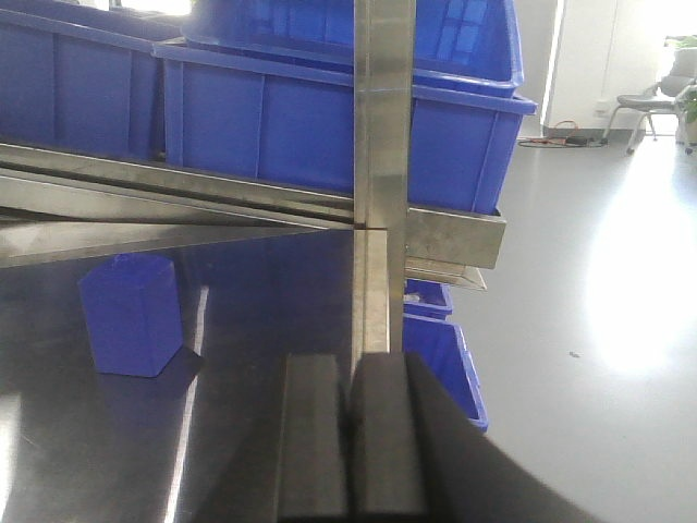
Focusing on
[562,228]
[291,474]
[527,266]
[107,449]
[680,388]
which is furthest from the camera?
[562,228]

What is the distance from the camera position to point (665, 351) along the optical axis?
6.482 ft

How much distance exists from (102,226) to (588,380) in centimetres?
164.7

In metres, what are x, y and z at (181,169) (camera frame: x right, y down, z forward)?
(-0.220, -0.098, 0.712)

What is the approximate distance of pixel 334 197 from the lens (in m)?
0.696

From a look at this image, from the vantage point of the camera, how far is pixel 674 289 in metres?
2.453

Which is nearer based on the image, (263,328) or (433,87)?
(263,328)

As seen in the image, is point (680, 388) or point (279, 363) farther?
point (680, 388)

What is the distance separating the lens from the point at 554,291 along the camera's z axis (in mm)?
2416

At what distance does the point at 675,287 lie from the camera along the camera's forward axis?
2477 mm

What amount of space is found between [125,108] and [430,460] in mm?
784

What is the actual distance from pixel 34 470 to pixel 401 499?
29.4 cm

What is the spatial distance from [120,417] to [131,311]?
0.222 ft

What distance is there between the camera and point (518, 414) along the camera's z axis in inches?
63.79

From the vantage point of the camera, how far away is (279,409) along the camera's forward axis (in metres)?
0.095

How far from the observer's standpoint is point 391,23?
1.965 ft

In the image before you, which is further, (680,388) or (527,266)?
(527,266)

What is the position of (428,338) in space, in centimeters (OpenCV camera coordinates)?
(19.5, 23.1, 132.1)

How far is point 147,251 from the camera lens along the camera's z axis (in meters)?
0.597

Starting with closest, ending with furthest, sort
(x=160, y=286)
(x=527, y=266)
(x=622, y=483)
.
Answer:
(x=160, y=286) → (x=622, y=483) → (x=527, y=266)

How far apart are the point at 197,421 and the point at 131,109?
0.562 meters

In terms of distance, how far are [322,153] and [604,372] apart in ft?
5.096

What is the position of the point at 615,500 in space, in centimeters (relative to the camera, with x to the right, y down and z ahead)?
(65.1, 62.7, 132.8)
